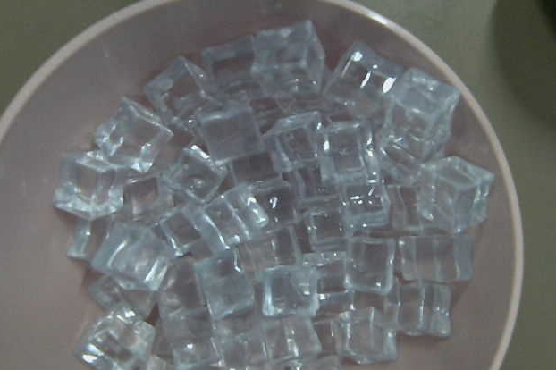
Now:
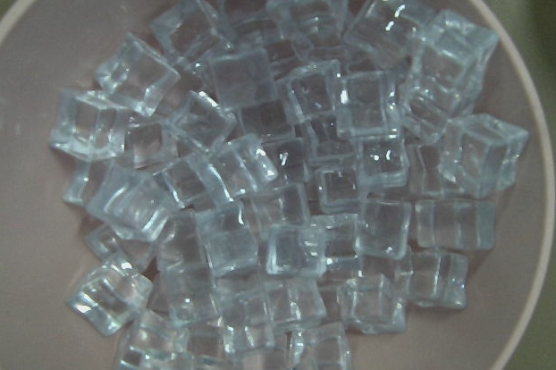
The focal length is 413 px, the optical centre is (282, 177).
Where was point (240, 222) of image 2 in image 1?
[236, 268]
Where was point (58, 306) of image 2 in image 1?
[67, 358]
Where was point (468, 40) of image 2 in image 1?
[434, 95]
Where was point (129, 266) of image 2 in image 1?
[132, 314]
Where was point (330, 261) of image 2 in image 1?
[322, 297]
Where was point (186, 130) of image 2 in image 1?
[180, 183]
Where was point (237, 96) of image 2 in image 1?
[227, 148]
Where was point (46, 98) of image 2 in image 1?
[50, 164]
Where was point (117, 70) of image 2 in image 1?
[114, 132]
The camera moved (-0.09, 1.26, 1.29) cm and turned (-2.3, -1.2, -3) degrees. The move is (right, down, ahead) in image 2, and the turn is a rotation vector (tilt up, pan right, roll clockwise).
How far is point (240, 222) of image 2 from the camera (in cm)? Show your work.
In image 1: (236, 268)
Lens distortion: small
Without the rotation = (236, 268) rotated by (2.3, 1.2, 3) degrees = (241, 248)
Parallax in y = 248 - 222 = 26 px
Pixels from centre = 248 - 177 = 71 px
Depth = (focal length × move down - pixels from centre × move ahead) / parallax = (413 × 1.26 - 71 × 1.29) / 26 = (520.38 - 91.59) / 26 = 428.79 / 26 = 16.5 cm
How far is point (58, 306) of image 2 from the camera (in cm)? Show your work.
In image 1: (67, 358)
Lens distortion: small
Without the rotation = (67, 358) rotated by (2.3, 1.2, 3) degrees = (73, 326)
Parallax in y = 326 - 306 = 20 px
Pixels from centre = 326 - 177 = 149 px
Depth = (focal length × move down - pixels from centre × move ahead) / parallax = (413 × 1.26 - 149 × 1.29) / 20 = (520.38 - 192.21) / 20 = 328.17 / 20 = 16.4 cm
